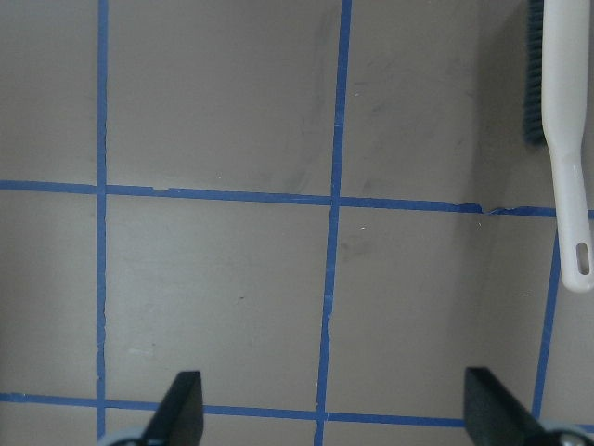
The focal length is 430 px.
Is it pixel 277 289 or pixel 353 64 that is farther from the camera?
pixel 277 289

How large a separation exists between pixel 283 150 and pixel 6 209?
30.1 cm

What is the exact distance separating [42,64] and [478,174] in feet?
1.51

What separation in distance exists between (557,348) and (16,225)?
1.964ft

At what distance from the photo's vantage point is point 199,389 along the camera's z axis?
5.51 inches

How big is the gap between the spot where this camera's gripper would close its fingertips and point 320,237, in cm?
29.7

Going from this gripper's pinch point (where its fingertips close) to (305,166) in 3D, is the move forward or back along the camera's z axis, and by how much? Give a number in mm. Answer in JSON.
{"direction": "forward", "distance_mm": 285}

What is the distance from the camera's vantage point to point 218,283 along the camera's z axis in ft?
1.51

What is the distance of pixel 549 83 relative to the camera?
1.252 feet

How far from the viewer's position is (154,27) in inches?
16.87

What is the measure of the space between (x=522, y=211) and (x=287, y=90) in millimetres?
274

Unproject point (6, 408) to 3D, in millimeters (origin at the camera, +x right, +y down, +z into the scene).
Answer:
(-337, 214, 483)

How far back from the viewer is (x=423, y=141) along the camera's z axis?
17.34 inches

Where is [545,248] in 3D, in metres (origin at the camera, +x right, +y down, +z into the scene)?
(0.257, 0.030, 0.453)

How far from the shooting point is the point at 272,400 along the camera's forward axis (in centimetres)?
47.7

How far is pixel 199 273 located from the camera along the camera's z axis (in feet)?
1.51

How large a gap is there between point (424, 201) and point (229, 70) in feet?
0.79

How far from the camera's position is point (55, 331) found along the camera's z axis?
0.47 meters

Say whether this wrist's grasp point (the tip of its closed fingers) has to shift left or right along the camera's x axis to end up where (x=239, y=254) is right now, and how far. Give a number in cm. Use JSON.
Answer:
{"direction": "left", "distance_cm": 7.7}

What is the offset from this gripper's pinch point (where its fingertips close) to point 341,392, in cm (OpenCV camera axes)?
(3.2, 13.1, 31.5)

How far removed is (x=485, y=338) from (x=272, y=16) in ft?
1.33

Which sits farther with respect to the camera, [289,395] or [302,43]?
[289,395]

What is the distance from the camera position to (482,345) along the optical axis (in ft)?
1.53

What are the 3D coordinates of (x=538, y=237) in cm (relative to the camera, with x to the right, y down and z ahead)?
(24.9, 1.8, 45.1)

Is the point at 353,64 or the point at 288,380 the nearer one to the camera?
the point at 353,64
